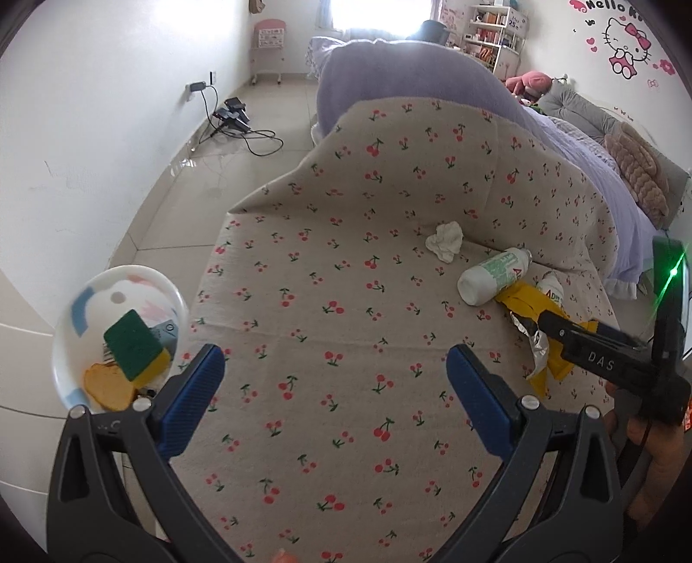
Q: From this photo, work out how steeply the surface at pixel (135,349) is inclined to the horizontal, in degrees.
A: 3
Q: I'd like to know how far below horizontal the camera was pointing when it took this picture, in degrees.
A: 52
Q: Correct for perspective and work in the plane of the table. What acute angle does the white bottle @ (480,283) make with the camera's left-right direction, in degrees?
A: 26
